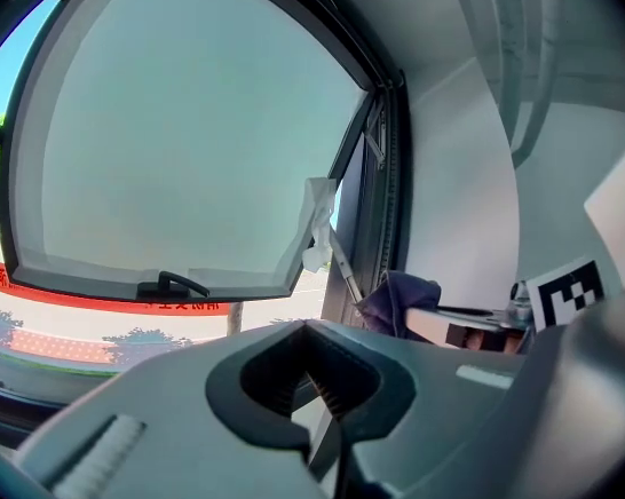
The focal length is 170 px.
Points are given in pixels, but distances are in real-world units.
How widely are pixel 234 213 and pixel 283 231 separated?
0.521 ft

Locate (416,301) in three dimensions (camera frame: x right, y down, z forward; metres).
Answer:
(0.112, 0.057, 0.169)

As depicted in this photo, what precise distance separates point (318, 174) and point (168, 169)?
39.1cm

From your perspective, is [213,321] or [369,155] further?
[213,321]

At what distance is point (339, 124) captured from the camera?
18.11 inches

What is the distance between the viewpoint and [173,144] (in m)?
0.236

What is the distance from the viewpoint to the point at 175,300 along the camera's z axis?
33.6 cm

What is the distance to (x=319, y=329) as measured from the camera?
0.319 ft

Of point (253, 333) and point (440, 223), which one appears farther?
point (440, 223)

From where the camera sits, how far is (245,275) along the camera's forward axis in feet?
1.562

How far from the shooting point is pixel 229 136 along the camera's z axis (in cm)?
29.7

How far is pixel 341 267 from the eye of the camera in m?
0.489

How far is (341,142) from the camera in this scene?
19.53 inches

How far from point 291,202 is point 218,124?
0.269 meters

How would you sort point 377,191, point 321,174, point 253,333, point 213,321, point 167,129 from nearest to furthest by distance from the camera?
point 253,333 < point 167,129 < point 377,191 < point 321,174 < point 213,321

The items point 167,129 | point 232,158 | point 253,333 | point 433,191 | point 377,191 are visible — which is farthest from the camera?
point 377,191

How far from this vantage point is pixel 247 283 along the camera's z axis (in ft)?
1.610

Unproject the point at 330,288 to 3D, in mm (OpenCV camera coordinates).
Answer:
(62, 138, 596)

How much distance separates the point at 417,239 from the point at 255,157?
17.05 inches

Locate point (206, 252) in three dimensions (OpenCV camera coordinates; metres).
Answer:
(-0.253, 0.009, 0.375)

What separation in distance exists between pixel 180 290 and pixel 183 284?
4.3 cm

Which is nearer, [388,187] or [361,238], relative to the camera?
[388,187]

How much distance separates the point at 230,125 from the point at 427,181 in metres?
0.481
